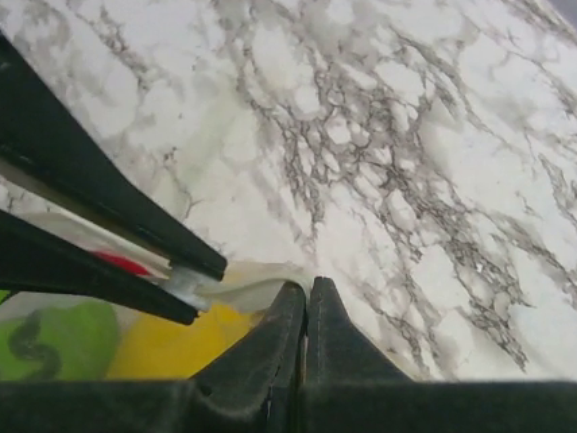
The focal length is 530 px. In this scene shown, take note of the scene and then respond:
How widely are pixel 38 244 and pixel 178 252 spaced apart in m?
0.03

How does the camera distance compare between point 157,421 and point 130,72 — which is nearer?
point 157,421

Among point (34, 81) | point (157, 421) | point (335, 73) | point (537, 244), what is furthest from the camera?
point (335, 73)

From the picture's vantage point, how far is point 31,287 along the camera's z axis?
0.365ft

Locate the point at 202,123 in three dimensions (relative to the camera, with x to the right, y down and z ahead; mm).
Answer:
(-73, -80, 464)

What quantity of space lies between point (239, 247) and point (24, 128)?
0.32m

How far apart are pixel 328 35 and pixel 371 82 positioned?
0.07 meters

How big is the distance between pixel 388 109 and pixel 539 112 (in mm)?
171

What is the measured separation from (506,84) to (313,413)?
22.91 inches

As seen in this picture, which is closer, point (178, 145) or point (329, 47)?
point (178, 145)

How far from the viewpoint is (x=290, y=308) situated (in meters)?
0.12

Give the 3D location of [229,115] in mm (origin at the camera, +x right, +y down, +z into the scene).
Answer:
(-51, -89, 472)

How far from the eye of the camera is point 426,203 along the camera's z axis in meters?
0.47

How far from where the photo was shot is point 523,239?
465mm

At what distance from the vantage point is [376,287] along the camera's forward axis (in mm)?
423

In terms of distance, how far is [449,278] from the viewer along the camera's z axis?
0.44m

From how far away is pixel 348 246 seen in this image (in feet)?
1.43

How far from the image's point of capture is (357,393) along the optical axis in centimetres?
3.4

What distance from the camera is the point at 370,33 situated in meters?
0.54

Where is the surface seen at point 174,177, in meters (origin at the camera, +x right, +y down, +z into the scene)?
(-0.091, -0.032, 0.438)

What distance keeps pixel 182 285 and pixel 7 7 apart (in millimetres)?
452

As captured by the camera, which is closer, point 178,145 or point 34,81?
point 34,81

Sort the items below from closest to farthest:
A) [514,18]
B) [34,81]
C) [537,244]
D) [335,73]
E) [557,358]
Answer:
[34,81] → [557,358] → [537,244] → [335,73] → [514,18]
